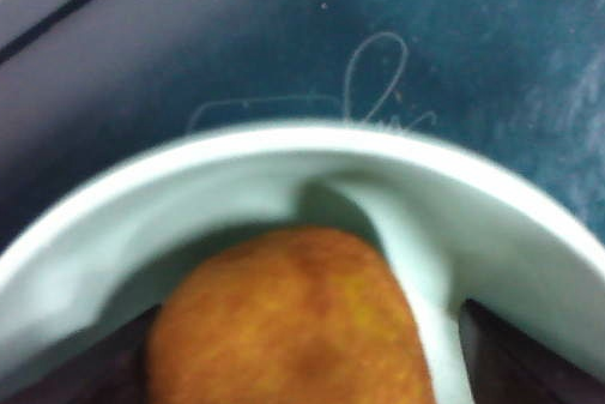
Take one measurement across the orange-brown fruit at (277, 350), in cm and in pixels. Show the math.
True span ≈ 5.0 cm
Opposite edges: (147, 350), (423, 350)
Span in pixels = 423 − 147 = 276 px
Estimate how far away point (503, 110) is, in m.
0.14
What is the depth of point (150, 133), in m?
0.14
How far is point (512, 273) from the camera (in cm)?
10.4
